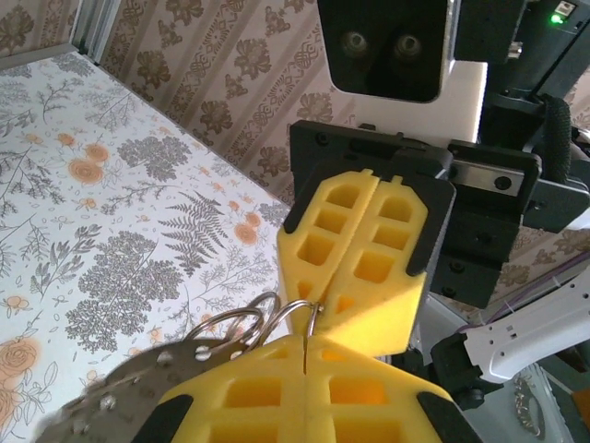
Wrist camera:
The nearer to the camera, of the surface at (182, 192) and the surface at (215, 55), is the surface at (182, 192).
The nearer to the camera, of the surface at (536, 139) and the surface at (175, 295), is the surface at (536, 139).
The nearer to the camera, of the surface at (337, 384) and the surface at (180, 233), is the surface at (337, 384).
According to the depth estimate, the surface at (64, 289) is 35.9 centimeters from the camera.
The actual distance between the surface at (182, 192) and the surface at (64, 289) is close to 22.5 centimeters.
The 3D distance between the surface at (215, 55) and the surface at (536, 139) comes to 57.0 centimeters.
